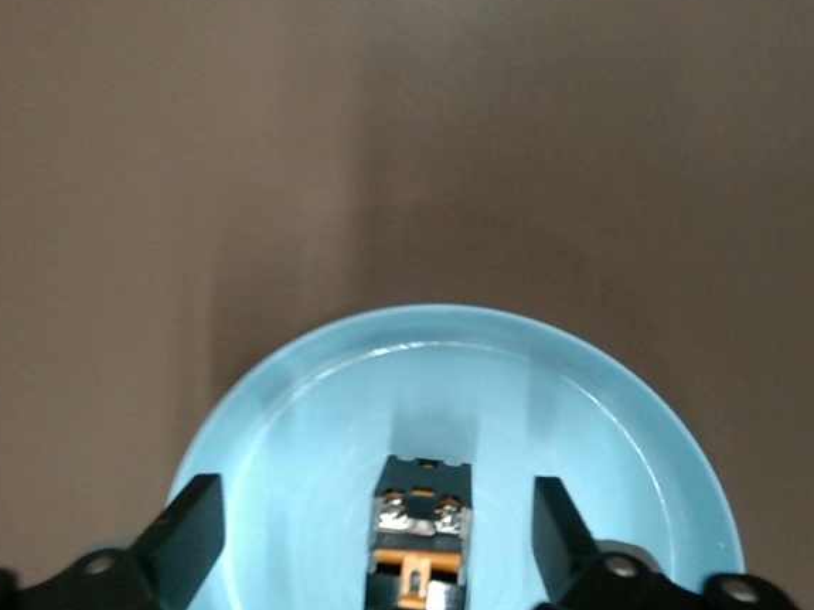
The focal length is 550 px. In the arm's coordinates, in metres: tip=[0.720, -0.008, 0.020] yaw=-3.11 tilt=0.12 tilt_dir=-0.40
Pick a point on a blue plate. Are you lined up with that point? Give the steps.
Blue plate: pixel (296, 423)
Going straight down, the gripper lands at: (379, 509)
Offset right in the picture ≈ -0.032 m
Offset up in the picture ≈ 0.020 m
Picture right, in the arm's axes = (cos(yaw), sin(yaw)) = (cos(-3.11), sin(-3.11)) = (-1.000, -0.032)
Picture up, in the arm's axes = (-sin(yaw), cos(yaw)) = (0.032, -1.000)
Move = offset right · picture right + offset up · picture up = -0.032 · (-1.000, -0.032) + 0.020 · (0.032, -1.000) = (0.033, -0.019) m
New position = tip + move = (0.720, -0.008) + (0.033, -0.019) = (0.753, -0.027) m
Length of the move = √(0.033² + (-0.019)²) = 0.038 m
Lined up (within 0.02 m)? 0.038 ≥ 0.02, so no
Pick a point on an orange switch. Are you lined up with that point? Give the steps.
Orange switch: pixel (416, 551)
Going straight down, the gripper lands at: (379, 509)
Offset right in the picture ≈ 0.013 m
Offset up in the picture ≈ -0.007 m
Picture right, in the arm's axes = (cos(yaw), sin(yaw)) = (cos(-3.11), sin(-3.11)) = (-1.000, -0.032)
Picture up, in the arm's axes = (-sin(yaw), cos(yaw)) = (0.032, -1.000)
Move = offset right · picture right + offset up · picture up = 0.013 · (-1.000, -0.032) + (-0.007) · (0.032, -1.000) = (-0.013, 0.007) m
New position = tip + move = (0.720, -0.008) + (-0.013, 0.007) = (0.707, -0.001) m
Length of the move = √((-0.013)² + 0.007²) = 0.015 m
Lined up (within 0.02 m)? 0.015 < 0.02, so yes
